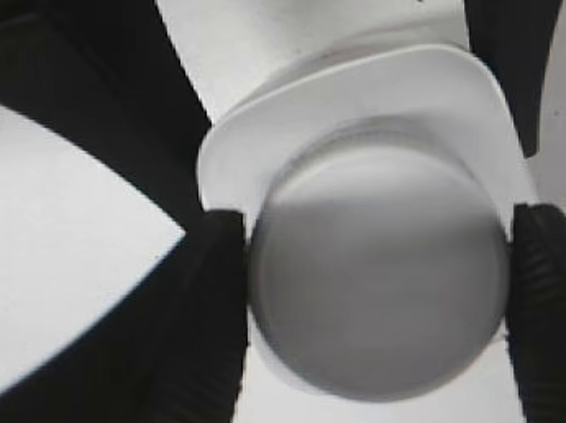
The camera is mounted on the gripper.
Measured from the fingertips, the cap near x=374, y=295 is 0.004 m away.
